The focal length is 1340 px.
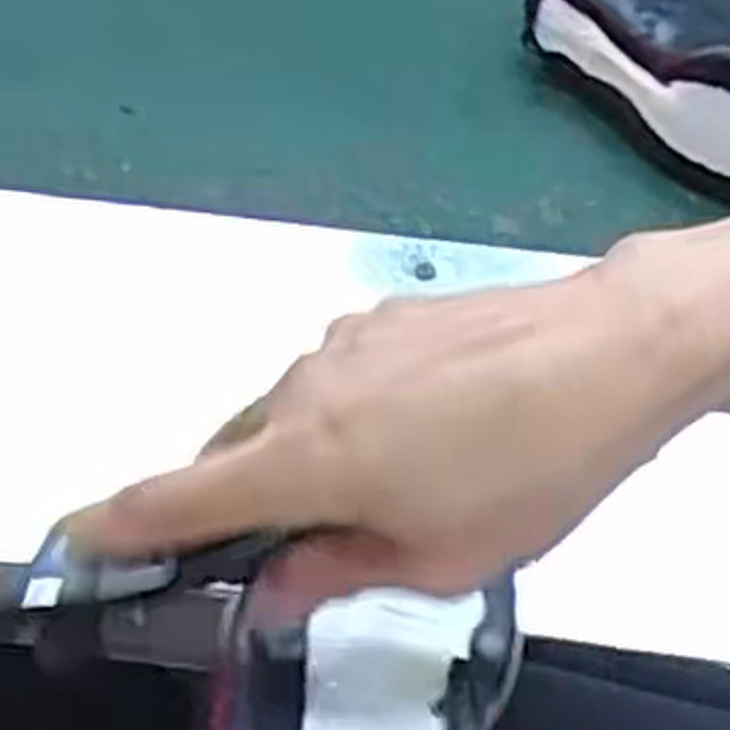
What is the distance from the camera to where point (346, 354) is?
315mm

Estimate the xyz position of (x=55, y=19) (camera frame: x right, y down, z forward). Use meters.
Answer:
(-0.211, -0.239, 0.952)

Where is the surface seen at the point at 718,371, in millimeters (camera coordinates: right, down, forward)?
(78, 1, 289)

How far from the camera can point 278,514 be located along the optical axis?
1.029ft

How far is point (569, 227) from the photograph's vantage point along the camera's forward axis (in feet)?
2.37

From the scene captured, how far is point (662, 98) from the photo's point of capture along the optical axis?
2.431ft

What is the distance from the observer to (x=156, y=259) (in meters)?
0.72

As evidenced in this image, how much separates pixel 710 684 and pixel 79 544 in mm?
277

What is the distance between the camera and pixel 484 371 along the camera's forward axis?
0.29m

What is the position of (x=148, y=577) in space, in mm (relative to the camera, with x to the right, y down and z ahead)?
(-52, 51, 329)

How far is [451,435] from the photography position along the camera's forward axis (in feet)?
0.97

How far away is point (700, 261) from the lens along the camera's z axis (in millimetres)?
304

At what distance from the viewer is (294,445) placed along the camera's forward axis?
1.012 feet
